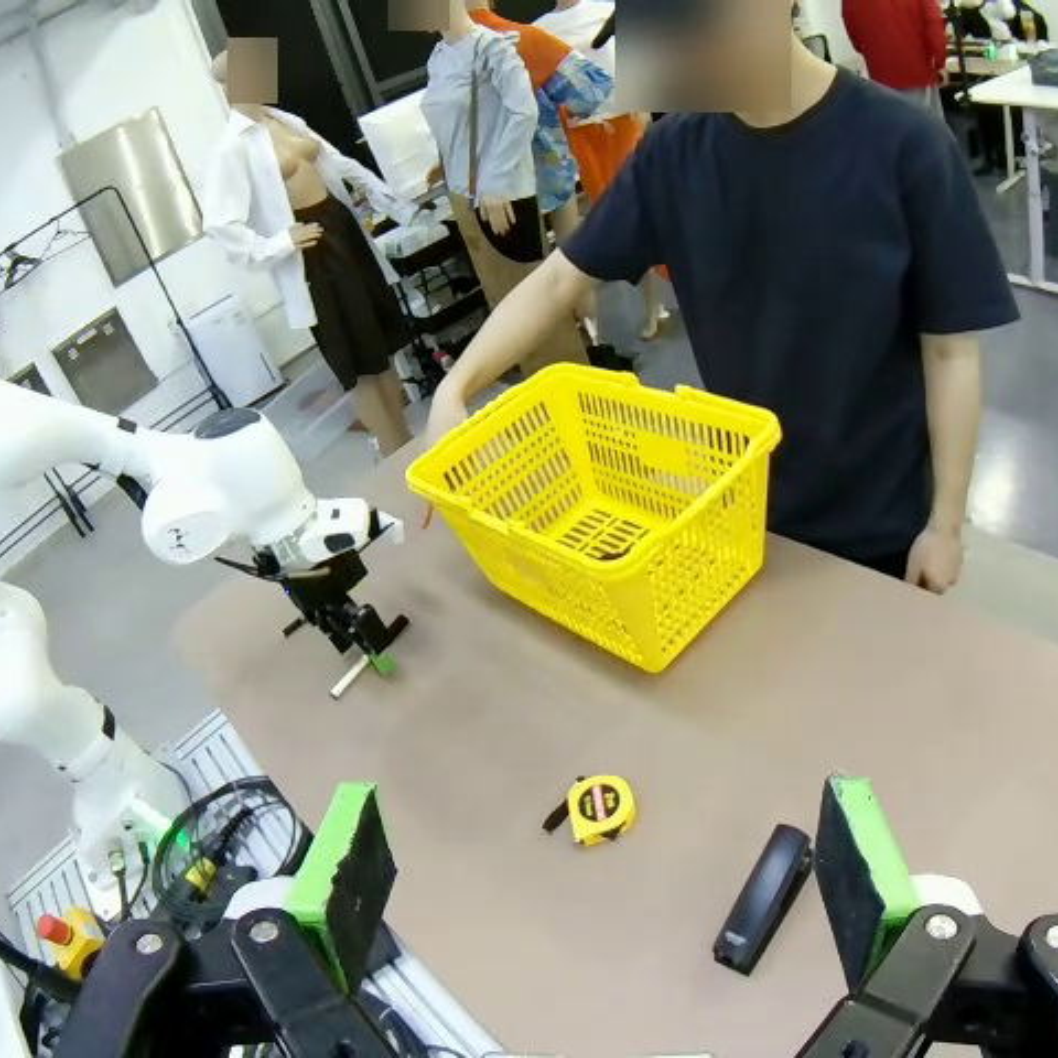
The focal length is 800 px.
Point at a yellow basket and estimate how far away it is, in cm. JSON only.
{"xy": [607, 497], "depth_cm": 103.1}
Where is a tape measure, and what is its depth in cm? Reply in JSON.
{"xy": [598, 805], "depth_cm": 68.6}
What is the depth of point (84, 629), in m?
2.922
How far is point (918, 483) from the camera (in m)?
0.956
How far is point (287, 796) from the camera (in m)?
0.809
